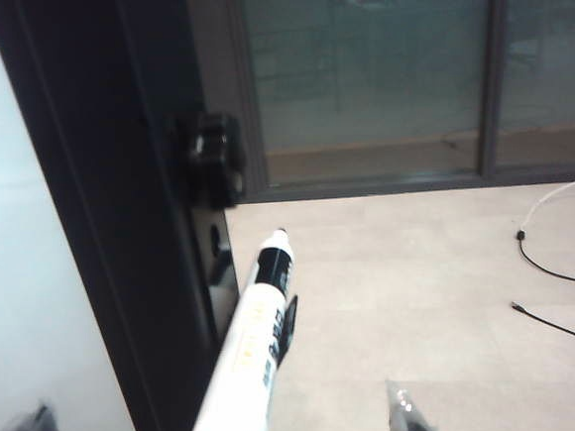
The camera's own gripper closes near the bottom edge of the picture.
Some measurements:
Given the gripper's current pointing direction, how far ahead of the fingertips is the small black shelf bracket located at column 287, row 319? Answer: 3.5 cm.
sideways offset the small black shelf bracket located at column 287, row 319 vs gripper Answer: My estimate is 1.5 cm right.
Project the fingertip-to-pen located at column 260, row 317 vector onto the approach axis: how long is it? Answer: Close to 3.1 cm.
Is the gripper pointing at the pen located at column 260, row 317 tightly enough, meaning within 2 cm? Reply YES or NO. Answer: YES
